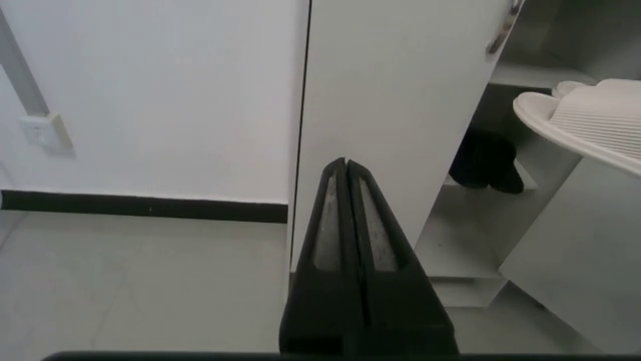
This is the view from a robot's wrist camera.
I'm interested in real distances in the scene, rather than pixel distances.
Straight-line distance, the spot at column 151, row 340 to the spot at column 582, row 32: 46 inches.
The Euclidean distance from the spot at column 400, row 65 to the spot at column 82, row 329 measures 36 inches.
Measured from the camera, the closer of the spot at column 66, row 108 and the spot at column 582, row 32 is the spot at column 582, row 32.
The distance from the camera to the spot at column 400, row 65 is 18 inches.
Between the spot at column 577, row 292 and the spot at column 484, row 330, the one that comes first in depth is the spot at column 577, row 292.
